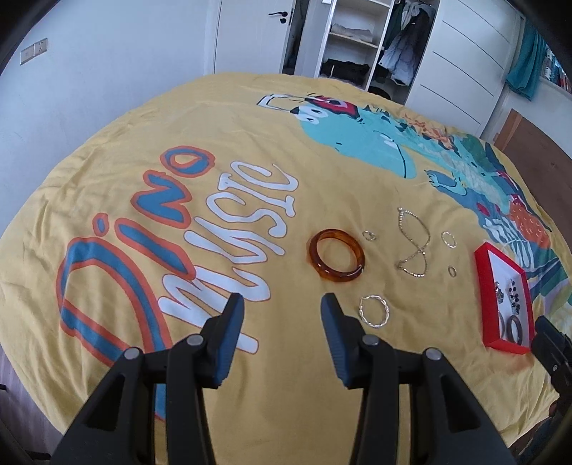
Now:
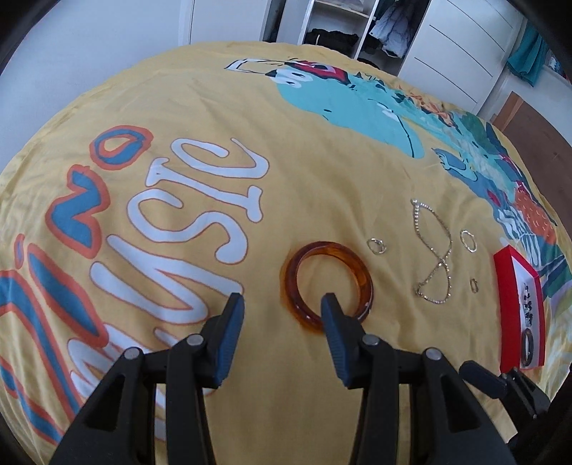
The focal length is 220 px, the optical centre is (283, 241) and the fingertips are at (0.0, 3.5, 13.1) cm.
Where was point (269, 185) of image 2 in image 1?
[299, 196]
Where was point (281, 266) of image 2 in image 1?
[307, 241]
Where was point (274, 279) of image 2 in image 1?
[303, 248]
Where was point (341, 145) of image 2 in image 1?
[347, 170]
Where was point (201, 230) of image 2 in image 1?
[258, 218]
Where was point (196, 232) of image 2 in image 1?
[256, 219]
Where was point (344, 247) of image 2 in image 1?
[347, 233]
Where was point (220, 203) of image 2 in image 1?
[268, 204]
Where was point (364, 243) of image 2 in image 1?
[360, 233]
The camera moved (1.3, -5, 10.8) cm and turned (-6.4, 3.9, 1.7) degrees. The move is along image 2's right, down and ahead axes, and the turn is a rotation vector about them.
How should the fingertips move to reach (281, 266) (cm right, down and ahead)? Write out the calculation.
Match in image 1: (307, 241)
Lens distortion: small
With the camera's turn undone = (307, 241) rotated by (6.4, -3.9, -1.7) degrees = (292, 216)
Shift in y = 216 - 266 = -50 px
Pixels from centre = 216 - 241 = -25 px
Depth = (focal length * move down - pixels from centre * move ahead) / shift = (220 * (-5) - (-25) * 10.8) / (-50) = (-1100 - (-270)) / (-50) = -830 / (-50) = 16.6 cm
Right of the camera = (x - centre x) * depth / focal length = (281 - 283) * 16.6 / 220 = -0.2 cm
Down from the camera = (y - centre y) * depth / focal length = (266 - 241) * 16.6 / 220 = 1.9 cm
Offset = (right, down, depth) - fingertips = (-0.2, 1.9, 16.6) - (0.0, 3.5, 13.1) = (-0.2, -1.6, 3.5) cm
Between the fingers? no
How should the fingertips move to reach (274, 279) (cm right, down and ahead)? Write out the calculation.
Match in image 1: (303, 248)
Lens distortion: small
With the camera's turn undone = (303, 248) rotated by (6.4, -3.9, -1.7) degrees = (288, 223)
Shift in y = 223 - 279 = -56 px
Pixels from centre = 223 - 241 = -18 px
Depth = (focal length * move down - pixels from centre * move ahead) / shift = (220 * (-5) - (-18) * 10.8) / (-56) = (-1100 - (-194.4)) / (-56) = -905.6 / (-56) = 16.2 cm
Right of the camera = (x - centre x) * depth / focal length = (274 - 283) * 16.2 / 220 = -0.7 cm
Down from the camera = (y - centre y) * depth / focal length = (279 - 241) * 16.2 / 220 = 2.8 cm
Offset = (right, down, depth) - fingertips = (-0.7, 2.8, 16.2) - (0.0, 3.5, 13.1) = (-0.7, -0.7, 3.1) cm
Between the fingers? no
